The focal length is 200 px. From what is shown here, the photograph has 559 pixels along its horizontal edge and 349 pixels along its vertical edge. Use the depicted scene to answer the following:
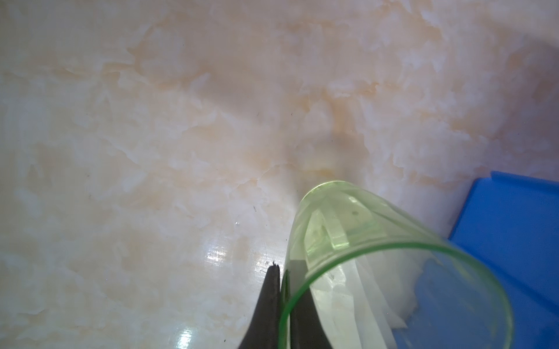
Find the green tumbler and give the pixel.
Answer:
[348,230]

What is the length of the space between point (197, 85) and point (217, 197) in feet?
0.28

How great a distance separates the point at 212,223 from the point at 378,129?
0.16m

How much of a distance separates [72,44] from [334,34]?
0.20 meters

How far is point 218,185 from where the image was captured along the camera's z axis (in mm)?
170

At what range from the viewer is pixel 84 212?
168 millimetres

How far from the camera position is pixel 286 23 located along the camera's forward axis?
0.15 m

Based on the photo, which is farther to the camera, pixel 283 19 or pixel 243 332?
pixel 243 332

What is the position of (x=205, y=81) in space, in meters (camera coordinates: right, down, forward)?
(-0.061, -0.063, 0.154)

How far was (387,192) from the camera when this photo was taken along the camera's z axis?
0.18 meters

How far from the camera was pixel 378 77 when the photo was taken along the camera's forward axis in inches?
6.30

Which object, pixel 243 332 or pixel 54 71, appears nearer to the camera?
pixel 54 71

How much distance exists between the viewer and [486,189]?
6.59 inches

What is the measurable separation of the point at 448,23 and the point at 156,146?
0.25m

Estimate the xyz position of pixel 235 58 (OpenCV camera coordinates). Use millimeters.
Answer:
(-37, -79, 152)

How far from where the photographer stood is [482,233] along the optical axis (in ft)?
0.53

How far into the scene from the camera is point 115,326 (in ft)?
0.62
